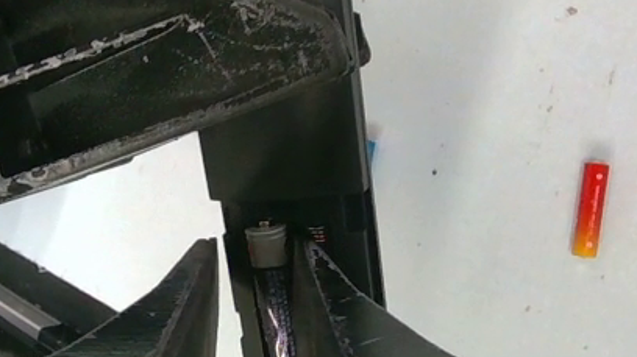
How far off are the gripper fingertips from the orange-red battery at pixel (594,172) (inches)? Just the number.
7.8
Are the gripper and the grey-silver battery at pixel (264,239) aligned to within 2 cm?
Yes
